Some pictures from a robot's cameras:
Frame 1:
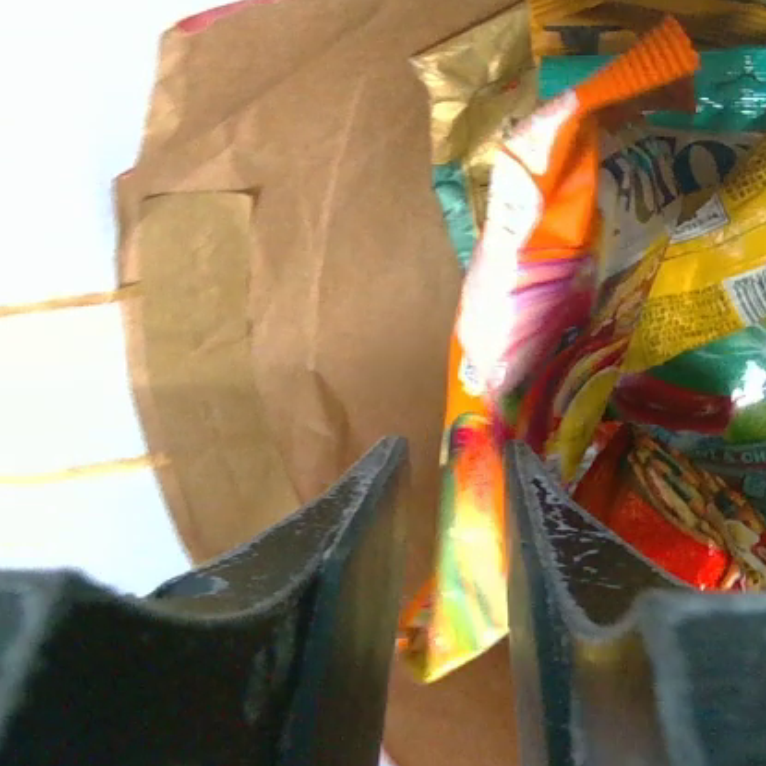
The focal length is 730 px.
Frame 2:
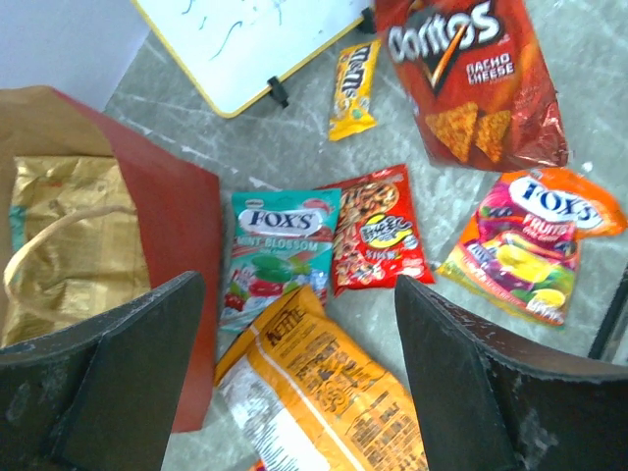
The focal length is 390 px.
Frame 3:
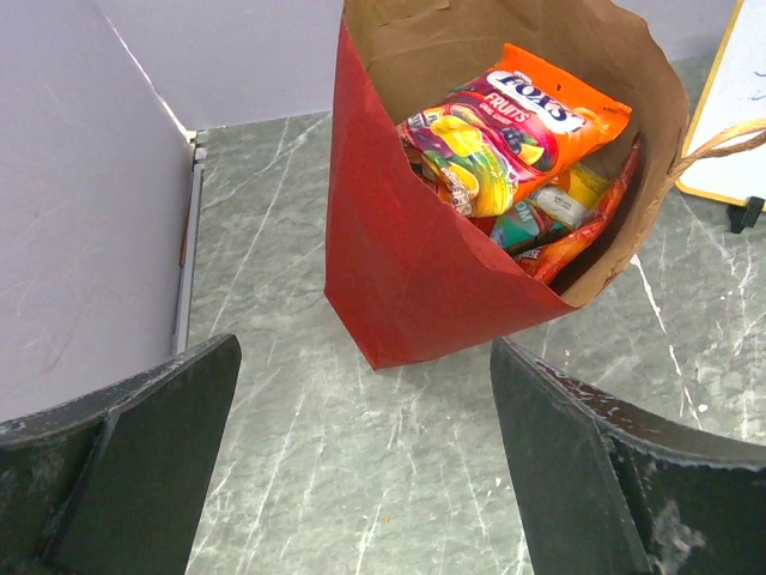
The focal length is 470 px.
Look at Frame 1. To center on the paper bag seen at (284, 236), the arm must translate left.
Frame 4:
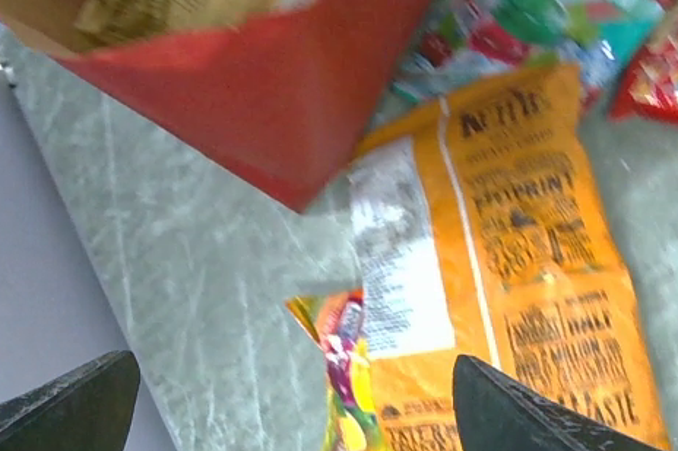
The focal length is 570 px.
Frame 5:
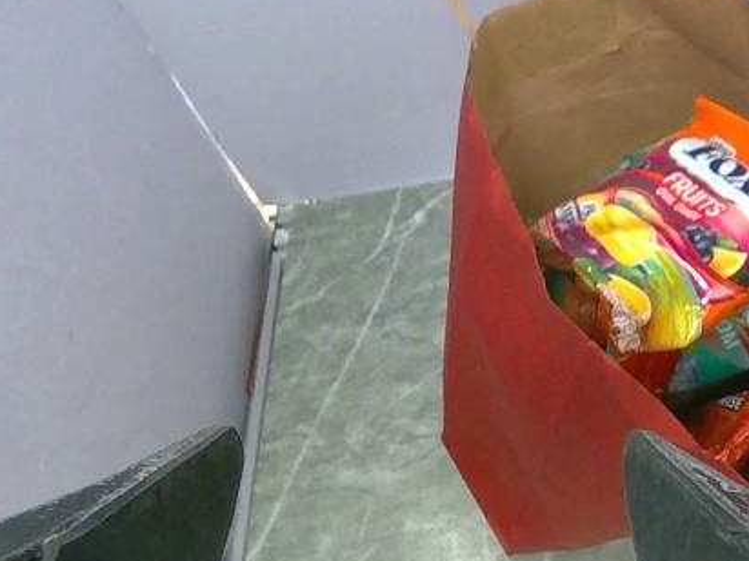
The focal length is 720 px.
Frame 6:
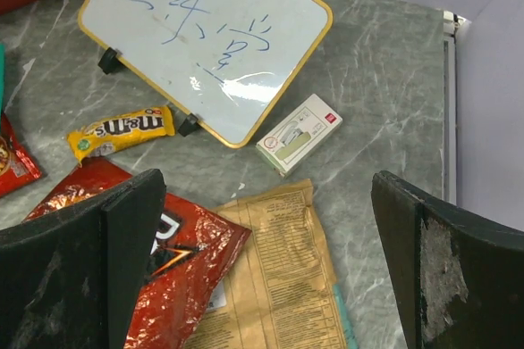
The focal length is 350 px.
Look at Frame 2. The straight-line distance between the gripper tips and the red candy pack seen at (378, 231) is 285 millimetres.
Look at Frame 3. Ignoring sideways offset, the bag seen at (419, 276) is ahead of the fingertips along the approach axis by 132 millimetres.
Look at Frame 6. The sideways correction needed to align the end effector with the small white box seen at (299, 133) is 25 millimetres right.
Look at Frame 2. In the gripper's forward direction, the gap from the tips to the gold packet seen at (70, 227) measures 191 millimetres.
